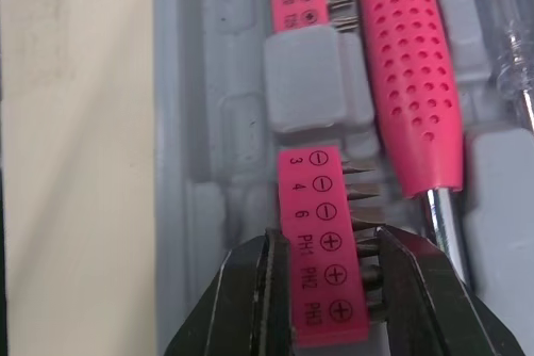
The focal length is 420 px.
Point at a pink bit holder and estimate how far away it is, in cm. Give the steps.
Location: (320, 248)
Edge pixels: (309, 147), (334, 345)
Size in pixels = √((334 − 309)² + (345 − 147)²) = 200 px
Actual size ≈ 4.9 cm
Depth = focal length × actual size / size in pixels = 420 × 4.9 / 200 = 10.3 cm
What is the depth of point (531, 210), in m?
0.097
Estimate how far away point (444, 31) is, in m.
0.115
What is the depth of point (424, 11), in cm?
11.2
